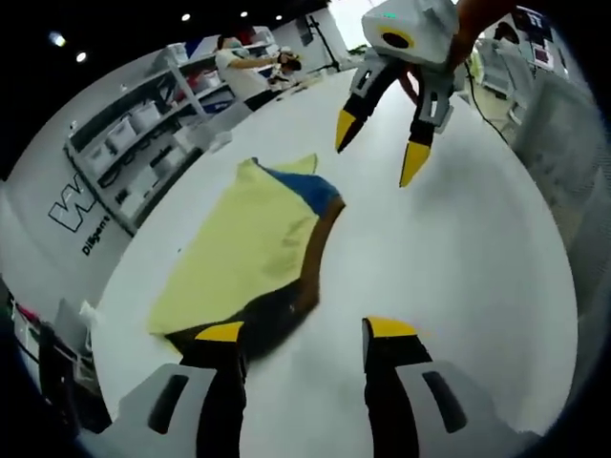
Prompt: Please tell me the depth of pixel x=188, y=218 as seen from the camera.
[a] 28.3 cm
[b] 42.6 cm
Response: b

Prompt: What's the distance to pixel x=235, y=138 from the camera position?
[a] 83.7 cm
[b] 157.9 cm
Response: a

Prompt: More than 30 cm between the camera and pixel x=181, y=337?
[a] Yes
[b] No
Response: b

